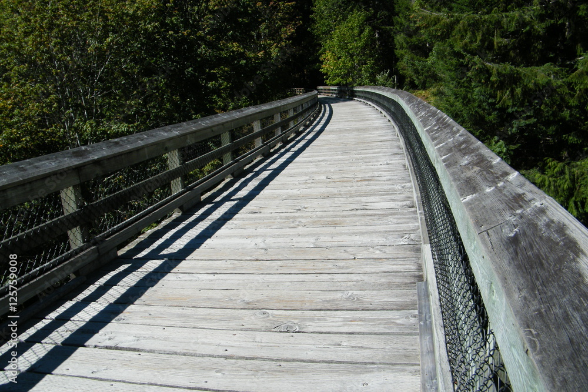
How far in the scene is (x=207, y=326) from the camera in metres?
2.71

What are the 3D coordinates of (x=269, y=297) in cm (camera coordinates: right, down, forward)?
(-17, 70, 304)

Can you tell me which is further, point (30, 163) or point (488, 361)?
point (30, 163)

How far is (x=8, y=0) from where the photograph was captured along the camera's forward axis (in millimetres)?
18406

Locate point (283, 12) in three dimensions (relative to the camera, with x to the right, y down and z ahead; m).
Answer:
(-1.09, -18.36, 44.19)

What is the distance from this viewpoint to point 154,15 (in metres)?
22.4

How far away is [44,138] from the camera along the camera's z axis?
19844mm

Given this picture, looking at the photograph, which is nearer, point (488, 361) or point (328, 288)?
point (488, 361)

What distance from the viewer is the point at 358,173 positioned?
6.63 meters

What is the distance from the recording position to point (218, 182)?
6.39 meters

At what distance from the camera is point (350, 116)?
16.7 meters

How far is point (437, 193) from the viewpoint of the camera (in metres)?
2.98

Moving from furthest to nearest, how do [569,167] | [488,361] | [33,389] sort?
[569,167], [33,389], [488,361]

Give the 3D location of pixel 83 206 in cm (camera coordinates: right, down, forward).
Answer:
(-163, 8, 342)

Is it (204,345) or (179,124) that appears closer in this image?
(204,345)

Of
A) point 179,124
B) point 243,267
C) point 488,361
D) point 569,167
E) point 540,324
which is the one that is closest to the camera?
point 540,324

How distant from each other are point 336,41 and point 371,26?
159 inches

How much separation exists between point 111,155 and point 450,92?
16.7 meters

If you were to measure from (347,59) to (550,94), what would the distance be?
32.5 metres

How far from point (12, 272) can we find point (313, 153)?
6490 mm

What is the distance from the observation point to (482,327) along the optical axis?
1.46 meters

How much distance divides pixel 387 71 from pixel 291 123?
3089 centimetres

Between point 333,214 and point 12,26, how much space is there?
2014 centimetres
